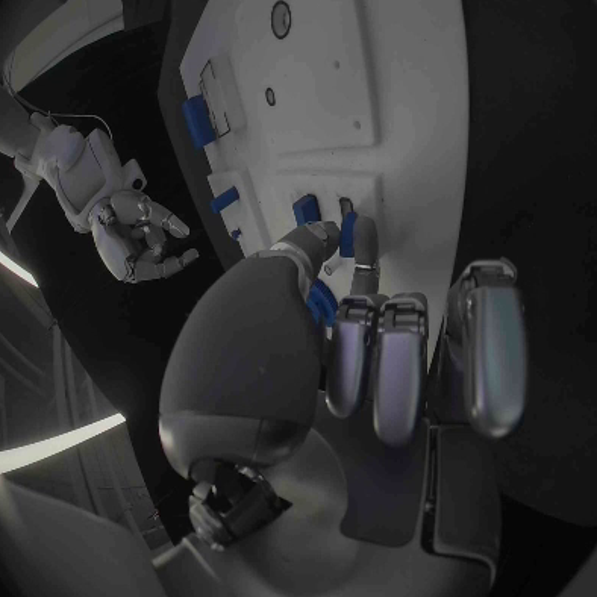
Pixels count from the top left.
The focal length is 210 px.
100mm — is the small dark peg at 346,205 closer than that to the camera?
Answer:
No.
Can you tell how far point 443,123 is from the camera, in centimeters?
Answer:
6.7cm.
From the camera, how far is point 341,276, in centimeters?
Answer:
20.4cm.
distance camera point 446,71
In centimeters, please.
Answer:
5.2cm.
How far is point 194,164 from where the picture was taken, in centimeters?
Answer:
42.1cm.
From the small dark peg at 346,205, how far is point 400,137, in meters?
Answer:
0.055m.
